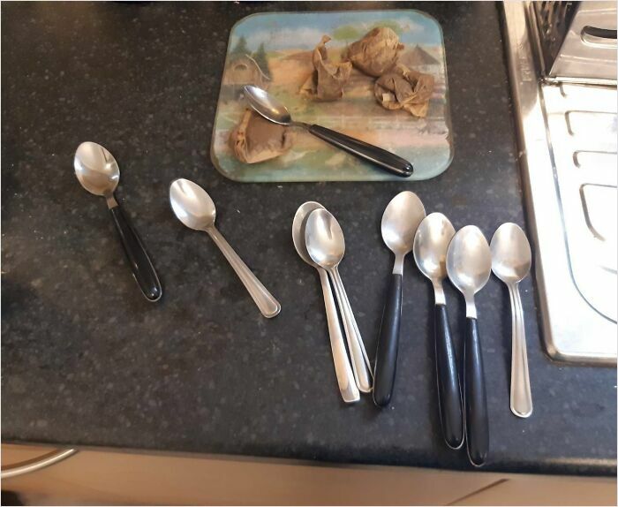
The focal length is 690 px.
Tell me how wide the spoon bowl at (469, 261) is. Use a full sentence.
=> The span of the spoon bowl at (469, 261) from edge to edge is 3.1 cm.
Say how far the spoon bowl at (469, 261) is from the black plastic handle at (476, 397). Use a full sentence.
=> The segment joining the spoon bowl at (469, 261) and the black plastic handle at (476, 397) has a length of 9.8 cm.
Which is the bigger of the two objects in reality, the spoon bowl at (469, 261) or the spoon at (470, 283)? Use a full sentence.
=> For the spoon bowl at (469, 261) versus the spoon at (470, 283), the larger object is the spoon.
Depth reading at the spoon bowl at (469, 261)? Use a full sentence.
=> In this image, the depth of the spoon bowl at (469, 261) is roughly 47.8 cm.
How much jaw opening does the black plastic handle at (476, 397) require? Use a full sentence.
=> In reality, the black plastic handle at (476, 397) is 1.3 cm wide.
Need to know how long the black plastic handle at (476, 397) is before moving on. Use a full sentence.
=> The physical length of the black plastic handle at (476, 397) comes to roughly 9.1 cm.
